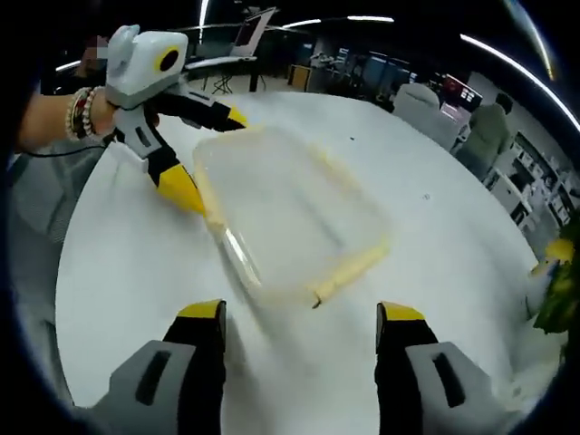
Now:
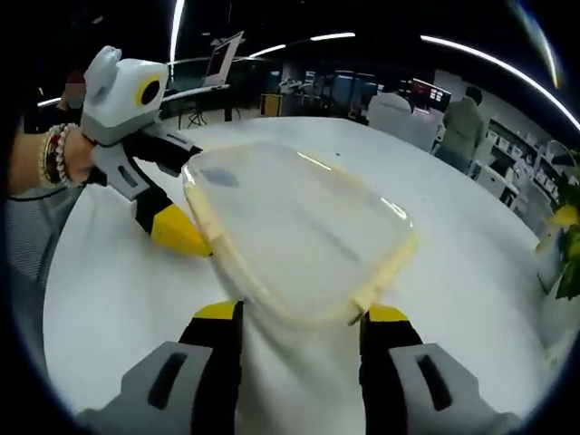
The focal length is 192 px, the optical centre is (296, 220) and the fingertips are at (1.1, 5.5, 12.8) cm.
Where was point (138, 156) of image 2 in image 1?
[162, 112]
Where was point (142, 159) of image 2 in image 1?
[166, 114]
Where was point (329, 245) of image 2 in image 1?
[318, 231]
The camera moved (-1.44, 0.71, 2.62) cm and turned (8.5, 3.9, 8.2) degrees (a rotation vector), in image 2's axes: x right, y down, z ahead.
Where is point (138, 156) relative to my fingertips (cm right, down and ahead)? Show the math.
In image 1: (162, 112)
Lens distortion: too large to triangulate
Depth: about 14.1 cm
Right of the camera: about -16.6 cm
Down from the camera: about -6.7 cm
Offset = (right, down, depth) - fingertips = (-16.6, -6.7, 14.1) - (1.1, 5.5, 12.8) = (-17.7, -12.2, 1.3) cm
If I closed now, would that point be between the fingertips? no
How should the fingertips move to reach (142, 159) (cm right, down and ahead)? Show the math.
In image 1: (166, 114)
Lens distortion: too large to triangulate
Depth: about 14.7 cm
Right of the camera: about -16.3 cm
Down from the camera: about -6.5 cm
Offset = (right, down, depth) - fingertips = (-16.3, -6.5, 14.7) - (1.1, 5.5, 12.8) = (-17.4, -12.0, 1.9) cm
If I closed now, would that point be between the fingertips? no
